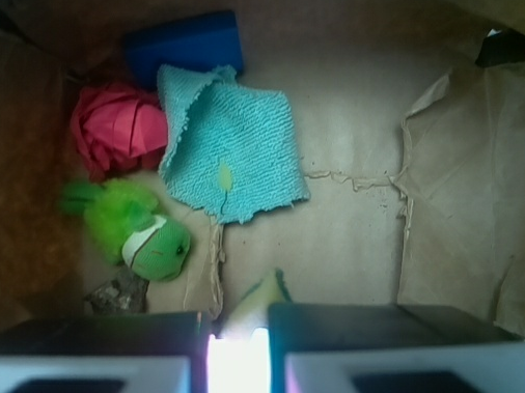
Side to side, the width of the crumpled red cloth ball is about 47 mm.
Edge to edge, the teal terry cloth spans 66 mm.
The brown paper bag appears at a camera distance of 183 mm.
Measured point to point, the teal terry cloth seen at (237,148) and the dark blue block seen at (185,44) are 58 mm apart.
